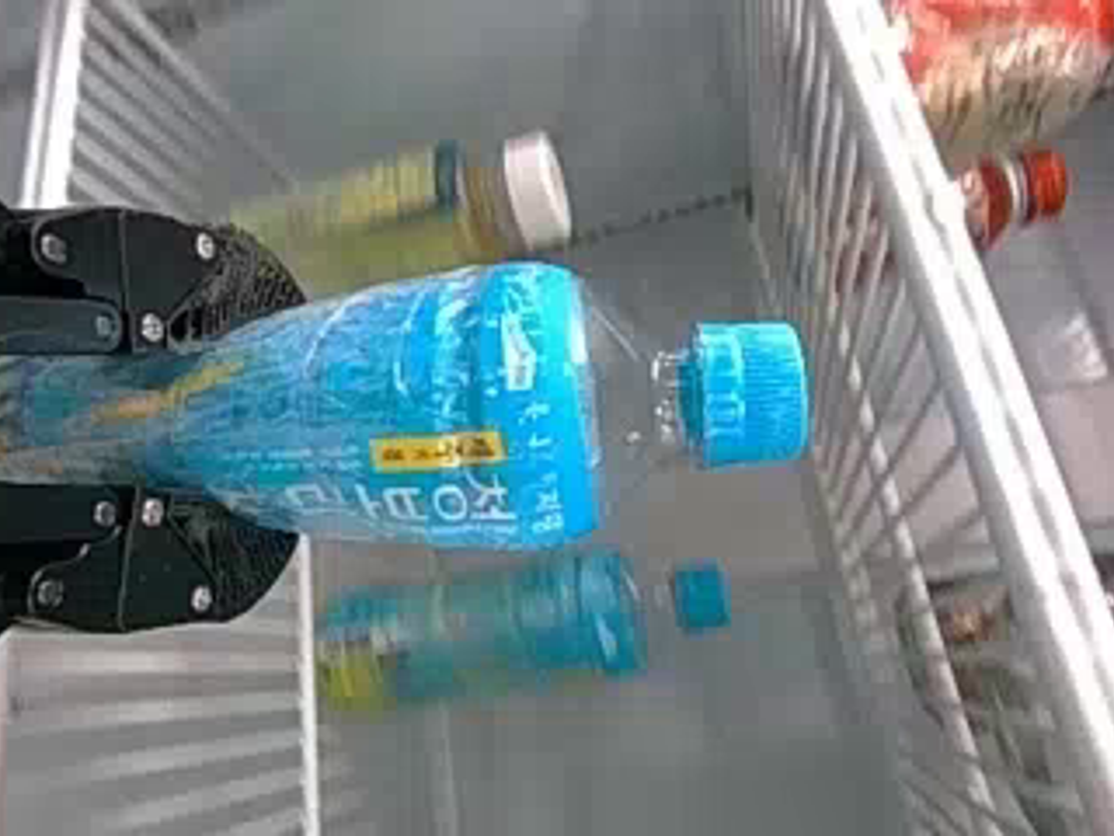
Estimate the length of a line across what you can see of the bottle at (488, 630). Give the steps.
Actual size ≈ 20.0 cm
Endpoints: (317, 654), (724, 599)
Apparent size = sqrt((724 - 317)^2 + (654 - 599)^2) = 411 px
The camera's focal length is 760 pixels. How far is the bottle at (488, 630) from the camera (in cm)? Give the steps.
Depth = focal length * actual size / apparent size = 760 * 20.0 / 411 = 37.0 cm
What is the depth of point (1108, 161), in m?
0.523
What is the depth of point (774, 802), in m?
0.468
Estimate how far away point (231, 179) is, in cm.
40.8
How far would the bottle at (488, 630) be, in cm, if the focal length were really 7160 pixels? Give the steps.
Depth = focal length * actual size / apparent size = 7160 * 20.0 / 411 = 348.4 cm
